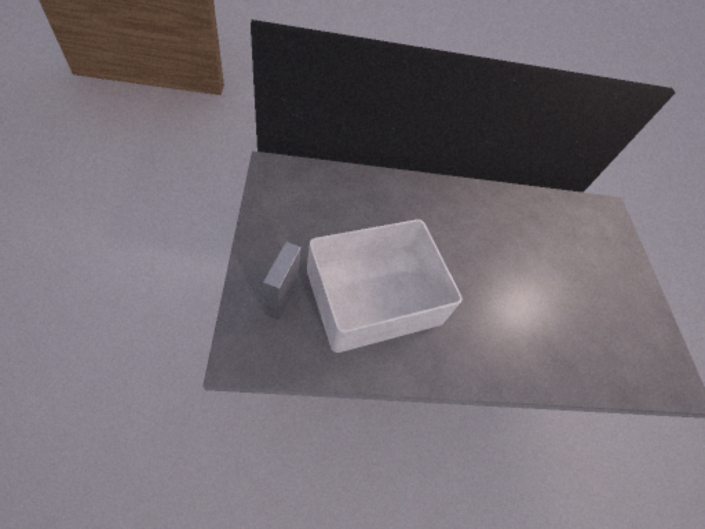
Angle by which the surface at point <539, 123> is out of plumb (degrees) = 0
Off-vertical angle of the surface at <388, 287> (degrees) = 90
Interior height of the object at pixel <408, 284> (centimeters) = 10
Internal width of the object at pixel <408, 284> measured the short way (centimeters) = 19
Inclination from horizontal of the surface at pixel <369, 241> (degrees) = 90
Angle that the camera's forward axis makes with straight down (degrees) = 33
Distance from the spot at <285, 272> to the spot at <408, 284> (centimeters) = 30
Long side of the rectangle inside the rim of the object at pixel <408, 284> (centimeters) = 24
